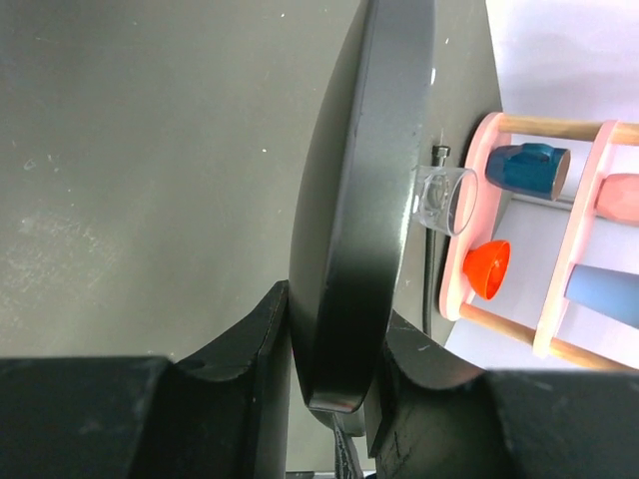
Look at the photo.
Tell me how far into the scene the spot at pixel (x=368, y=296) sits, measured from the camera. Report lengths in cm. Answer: 7.5 cm.
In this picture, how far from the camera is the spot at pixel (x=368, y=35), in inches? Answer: 2.9 in.
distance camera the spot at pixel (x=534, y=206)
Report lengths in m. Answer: 0.957 m.
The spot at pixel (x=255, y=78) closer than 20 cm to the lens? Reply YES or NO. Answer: NO.
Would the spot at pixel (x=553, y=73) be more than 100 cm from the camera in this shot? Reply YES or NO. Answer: NO.
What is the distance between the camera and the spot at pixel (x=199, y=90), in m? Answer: 0.273 m.
